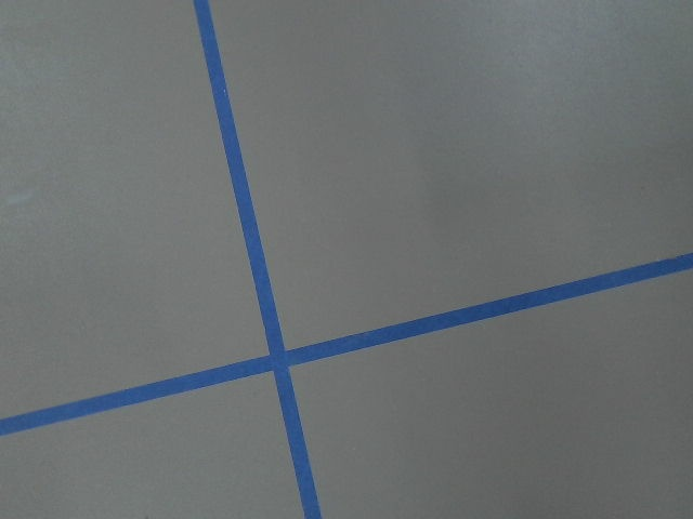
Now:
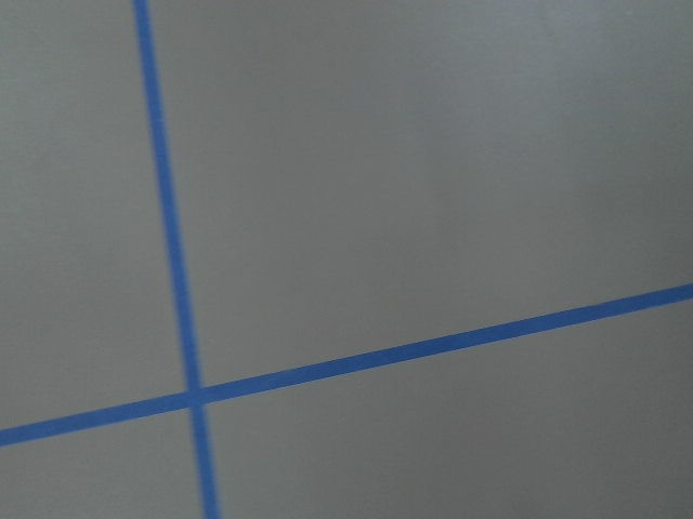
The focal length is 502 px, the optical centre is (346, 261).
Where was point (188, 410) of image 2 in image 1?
[272, 373]
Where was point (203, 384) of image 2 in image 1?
[284, 348]
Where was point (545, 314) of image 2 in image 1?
[621, 268]
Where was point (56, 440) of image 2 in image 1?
[145, 406]
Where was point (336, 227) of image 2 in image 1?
[409, 189]
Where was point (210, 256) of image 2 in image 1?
[286, 222]
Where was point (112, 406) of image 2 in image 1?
[197, 371]
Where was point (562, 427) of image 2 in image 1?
[644, 380]
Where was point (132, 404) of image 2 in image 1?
[217, 369]
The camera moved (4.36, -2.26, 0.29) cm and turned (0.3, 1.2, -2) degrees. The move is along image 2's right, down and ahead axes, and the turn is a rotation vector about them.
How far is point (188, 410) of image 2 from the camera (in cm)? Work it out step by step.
Match in image 1: (272, 373)
Lens distortion: small
Corrected for the turn = (272, 373) rotated by (-0.3, -1.2, 2) degrees = (257, 373)
Shift in x = 257 − 188 = 69 px
Pixels from centre = 257 − 346 = -89 px
Depth = (focal length × move right − pixels from centre × move ahead) ÷ shift = (502 × 4.36 − (-89) × 0.29) ÷ 69 = (2188.72 − (-25.81)) ÷ 69 = 2214.53 ÷ 69 = 32.1 cm
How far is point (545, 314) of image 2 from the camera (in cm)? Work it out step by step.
Match in image 1: (621, 268)
Lens distortion: small
Corrected for the turn = (621, 268) rotated by (-0.3, -1.2, 2) degrees = (607, 280)
Shift in x = 607 − 545 = 62 px
Pixels from centre = 607 − 346 = 261 px
Depth = (focal length × move right − pixels from centre × move ahead) ÷ shift = (502 × 4.36 − 261 × 0.29) ÷ 62 = (2188.72 − 75.69) ÷ 62 = 2113.03 ÷ 62 = 34.1 cm
